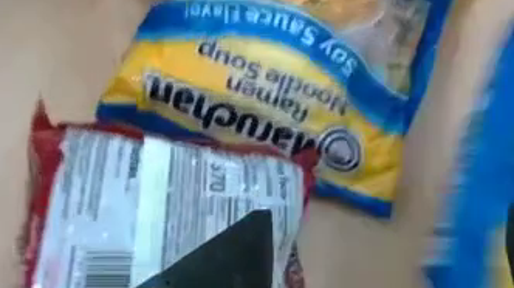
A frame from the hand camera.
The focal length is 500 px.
Suppose the image were accidentally flipped top-to-bottom. On which side of centre would the red-and-white packet at x=137, y=194 then be, left or right?
Left.
If the picture were mirrored top-to-bottom, would the blue-and-yellow noodle packet at x=280, y=54 then sit nearer the bottom edge than the red-and-white packet at x=137, y=194?
Yes.
From the camera's view, is it false that the red-and-white packet at x=137, y=194 is to the right of the gripper?
Yes.
